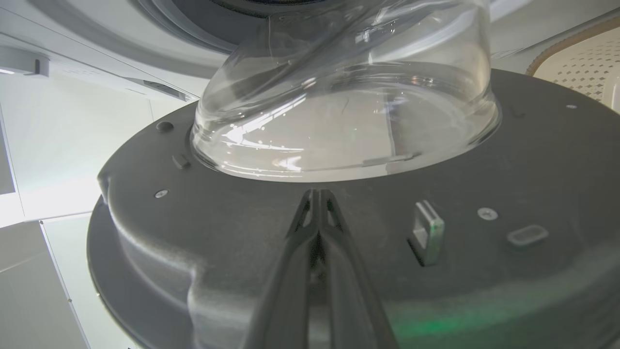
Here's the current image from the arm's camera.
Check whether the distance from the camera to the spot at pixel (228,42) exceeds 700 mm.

no

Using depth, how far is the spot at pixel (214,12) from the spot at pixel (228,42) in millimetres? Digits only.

33

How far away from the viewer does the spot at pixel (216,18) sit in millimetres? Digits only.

271

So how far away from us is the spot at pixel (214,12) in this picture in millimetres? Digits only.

269

